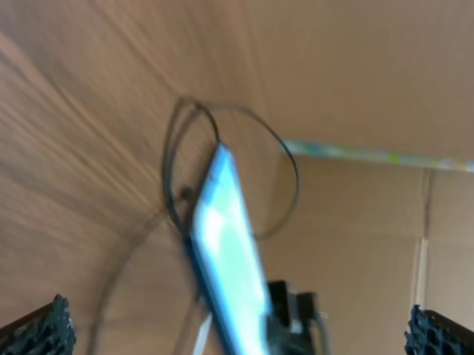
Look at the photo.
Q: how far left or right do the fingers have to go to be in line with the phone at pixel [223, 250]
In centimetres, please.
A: left 0.8 centimetres
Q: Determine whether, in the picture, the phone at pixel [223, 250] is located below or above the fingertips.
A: above
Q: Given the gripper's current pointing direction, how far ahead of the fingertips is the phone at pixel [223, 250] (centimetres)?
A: roughly 5.1 centimetres
